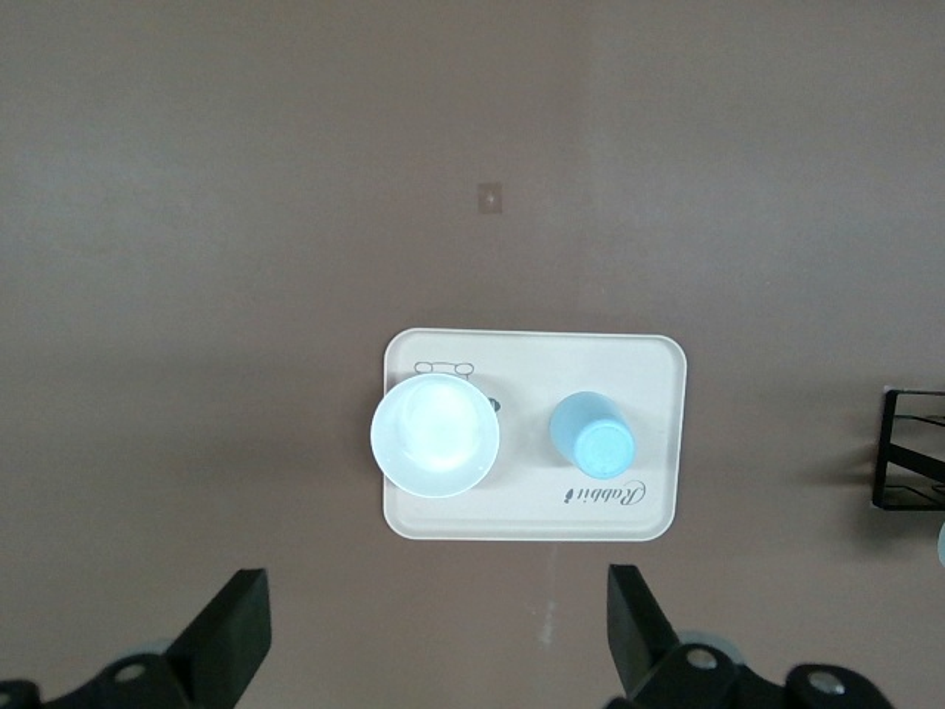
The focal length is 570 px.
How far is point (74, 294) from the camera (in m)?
0.556
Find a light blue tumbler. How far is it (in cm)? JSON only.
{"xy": [592, 436], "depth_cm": 51.0}
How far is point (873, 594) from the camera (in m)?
0.635
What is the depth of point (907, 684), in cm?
65.0
